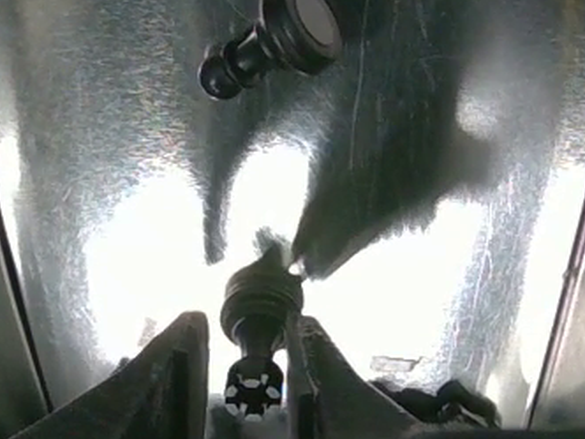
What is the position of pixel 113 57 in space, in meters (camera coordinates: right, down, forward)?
(-0.032, -0.029, 0.136)

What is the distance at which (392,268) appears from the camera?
0.510 ft

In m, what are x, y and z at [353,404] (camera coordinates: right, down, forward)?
(0.008, 0.023, 0.096)

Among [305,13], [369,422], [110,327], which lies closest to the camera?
[369,422]

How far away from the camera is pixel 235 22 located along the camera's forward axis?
0.428ft

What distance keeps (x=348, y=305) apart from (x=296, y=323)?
25 millimetres

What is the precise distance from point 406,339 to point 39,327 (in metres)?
0.082

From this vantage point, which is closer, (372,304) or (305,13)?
(305,13)

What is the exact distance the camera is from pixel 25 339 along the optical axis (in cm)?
17.4

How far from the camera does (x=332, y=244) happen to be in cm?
15.3

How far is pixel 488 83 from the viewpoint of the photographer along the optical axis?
5.22 inches

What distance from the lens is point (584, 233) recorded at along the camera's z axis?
0.484 ft

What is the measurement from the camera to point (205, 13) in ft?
0.427

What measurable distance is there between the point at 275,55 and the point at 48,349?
9.2 cm

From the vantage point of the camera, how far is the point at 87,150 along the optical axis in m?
0.146

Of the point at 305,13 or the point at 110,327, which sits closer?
the point at 305,13

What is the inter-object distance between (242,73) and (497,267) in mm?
64

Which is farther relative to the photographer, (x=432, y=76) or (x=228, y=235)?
(x=228, y=235)

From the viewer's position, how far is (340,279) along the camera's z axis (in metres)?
0.158

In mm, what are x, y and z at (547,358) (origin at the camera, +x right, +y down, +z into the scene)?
(55, 30, 165)

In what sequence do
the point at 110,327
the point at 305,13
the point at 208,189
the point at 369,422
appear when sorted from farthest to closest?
the point at 110,327, the point at 208,189, the point at 305,13, the point at 369,422

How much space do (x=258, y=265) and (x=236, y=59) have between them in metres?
0.046

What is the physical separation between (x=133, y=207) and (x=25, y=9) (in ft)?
0.138
